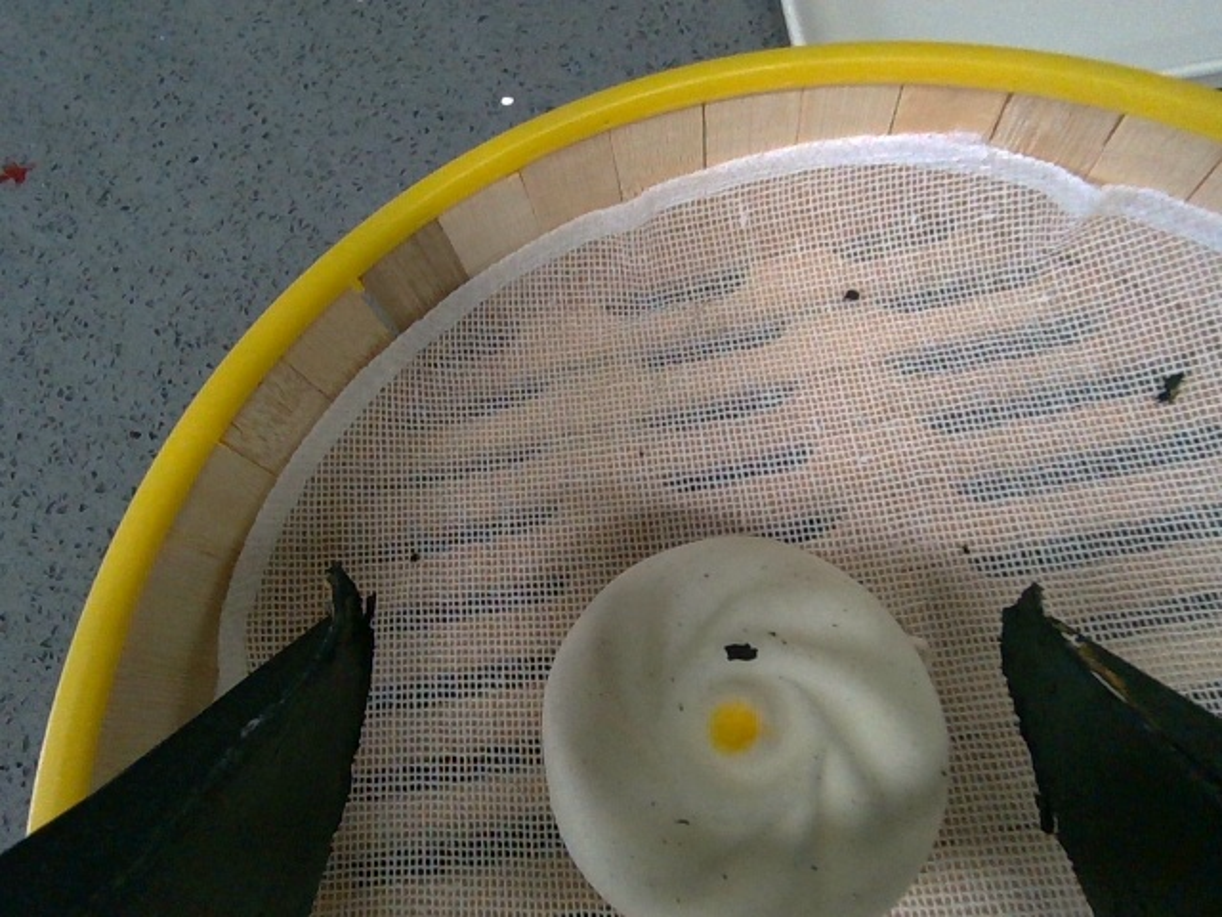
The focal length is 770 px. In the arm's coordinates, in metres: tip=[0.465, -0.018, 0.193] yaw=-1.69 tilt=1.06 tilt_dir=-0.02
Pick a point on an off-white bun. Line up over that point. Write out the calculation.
Off-white bun: at (816, 820)
Spot straight below the gripper: (677, 630)
Offset right in the image ≈ 0.016 m
Offset up in the image ≈ -0.023 m
Image right, in the arm's axes = (cos(yaw), sin(yaw)) = (cos(-1.69), sin(-1.69)) = (-0.119, -0.993)
Image up, in the arm's axes = (-sin(yaw), cos(yaw)) = (0.993, -0.119)
Move = offset right × image right + offset up × image up = 0.016 × (-0.119, -0.993) + (-0.023) × (0.993, -0.119) = (-0.025, -0.013) m
Target = tip + move = (0.465, -0.018) + (-0.025, -0.013) = (0.440, -0.031) m
Distance to move = √((-0.025)² + (-0.013)²) = 0.028 m
Lined up before moving (within 0.02 m)? 0.028 ≥ 0.02, so no
